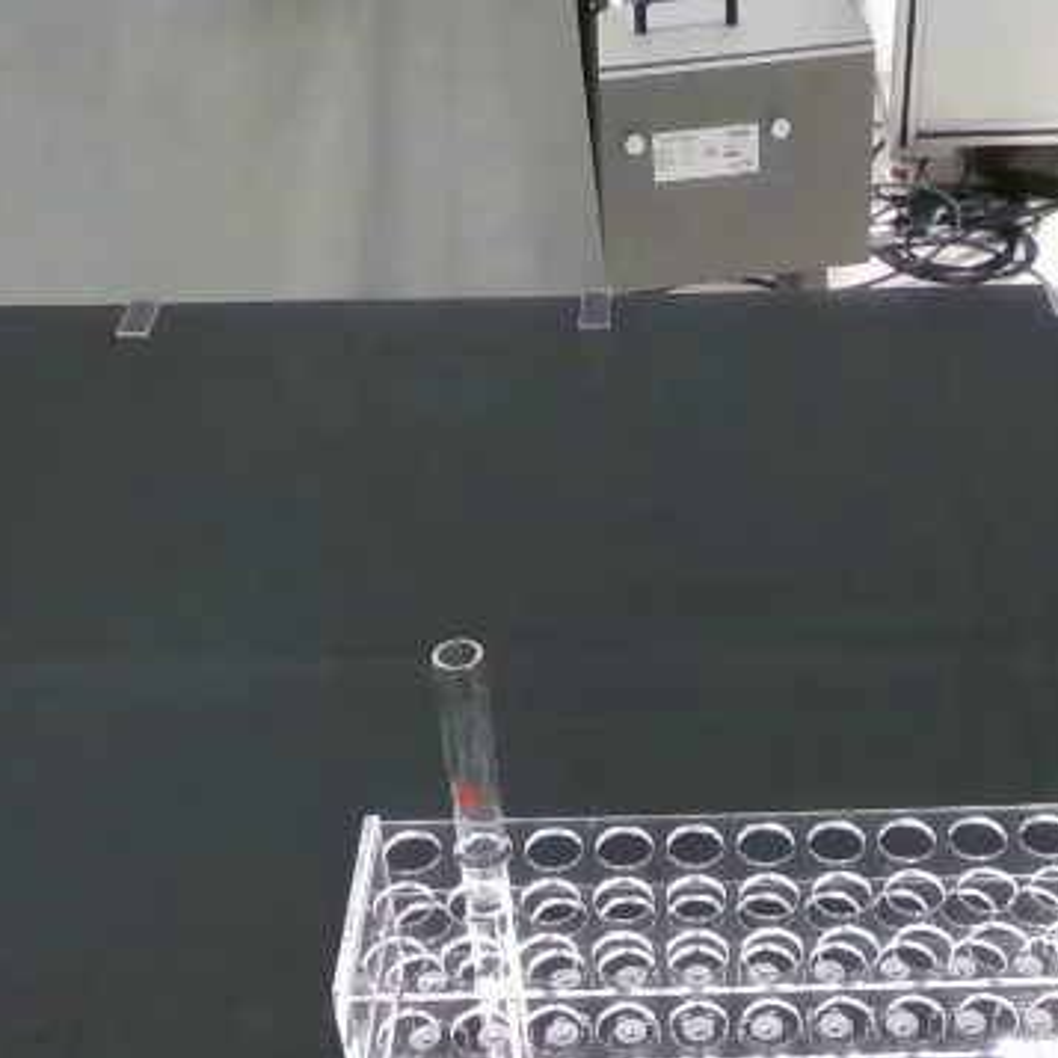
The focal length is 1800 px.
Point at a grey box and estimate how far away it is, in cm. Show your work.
Location: (736, 143)
Edges: (600, 145), (869, 145)
Size in the image = 869 − 600 = 269 px
Real size ≈ 30.3 cm
Depth = focal length × real size ÷ size in the image = 1800 × 30.3 ÷ 269 = 202.8 cm
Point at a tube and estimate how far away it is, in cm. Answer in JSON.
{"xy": [469, 804], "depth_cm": 58.7}
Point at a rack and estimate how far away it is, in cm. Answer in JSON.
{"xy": [730, 973], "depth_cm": 60.4}
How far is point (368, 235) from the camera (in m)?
1.837
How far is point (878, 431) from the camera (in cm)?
94.7
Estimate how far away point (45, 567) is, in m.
0.857
